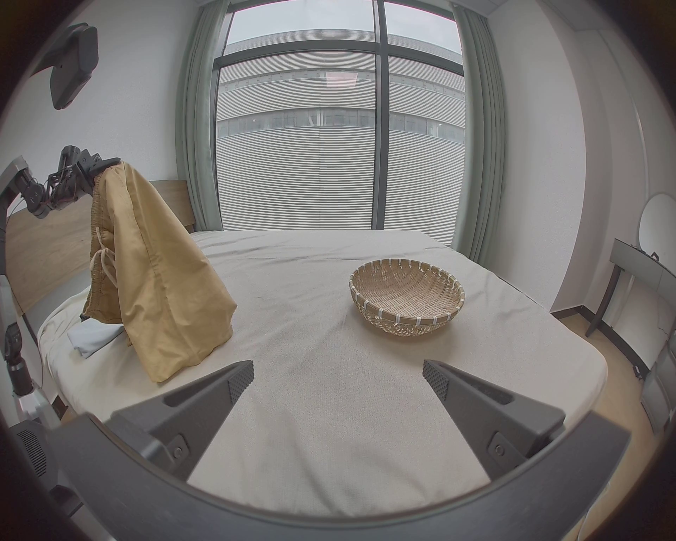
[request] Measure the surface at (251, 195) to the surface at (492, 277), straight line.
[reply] roughly 1.7 m
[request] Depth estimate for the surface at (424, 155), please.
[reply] roughly 1.2 m
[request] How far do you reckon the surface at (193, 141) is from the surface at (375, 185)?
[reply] roughly 1.6 m
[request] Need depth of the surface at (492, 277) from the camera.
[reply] roughly 0.6 m
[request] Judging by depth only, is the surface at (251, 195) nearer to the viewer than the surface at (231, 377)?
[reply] no
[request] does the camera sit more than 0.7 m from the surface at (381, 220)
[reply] yes
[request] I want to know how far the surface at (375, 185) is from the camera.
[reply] roughly 1.4 m
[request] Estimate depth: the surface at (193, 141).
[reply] roughly 1.0 m
